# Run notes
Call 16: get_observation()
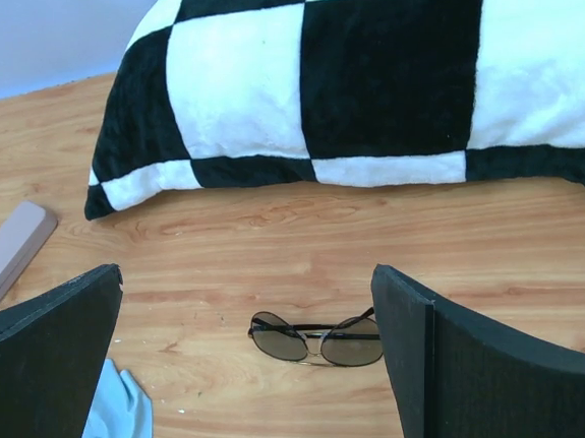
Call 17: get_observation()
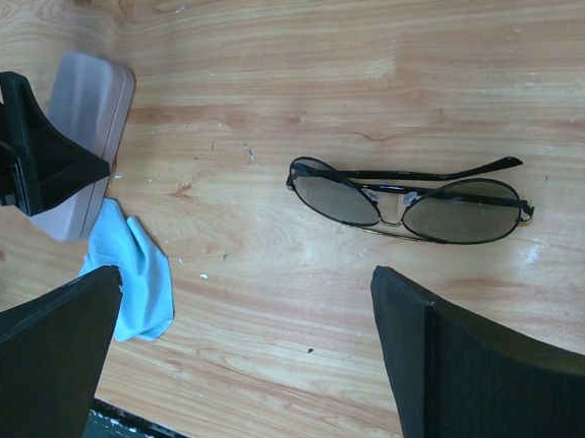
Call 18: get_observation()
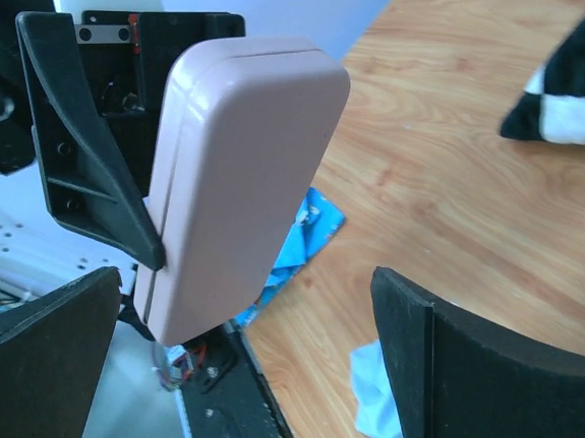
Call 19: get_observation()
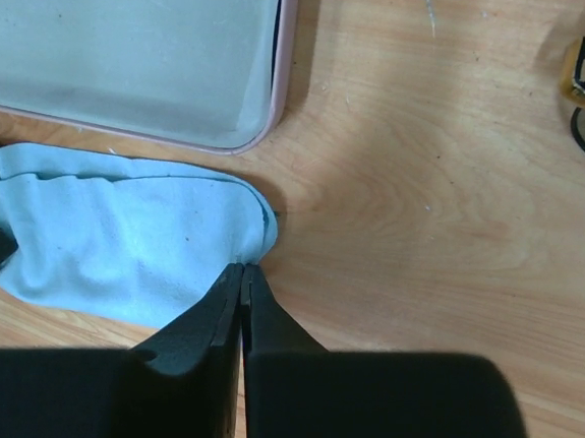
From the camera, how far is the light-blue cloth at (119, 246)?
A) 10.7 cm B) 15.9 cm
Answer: B
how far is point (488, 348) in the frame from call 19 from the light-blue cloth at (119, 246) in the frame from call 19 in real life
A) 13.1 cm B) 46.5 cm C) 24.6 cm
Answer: A
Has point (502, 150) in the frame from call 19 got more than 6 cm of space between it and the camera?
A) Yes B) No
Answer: A
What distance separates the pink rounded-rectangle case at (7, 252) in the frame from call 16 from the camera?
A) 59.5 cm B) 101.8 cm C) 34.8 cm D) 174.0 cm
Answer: A
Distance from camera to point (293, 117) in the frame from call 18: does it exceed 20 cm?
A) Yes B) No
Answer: B
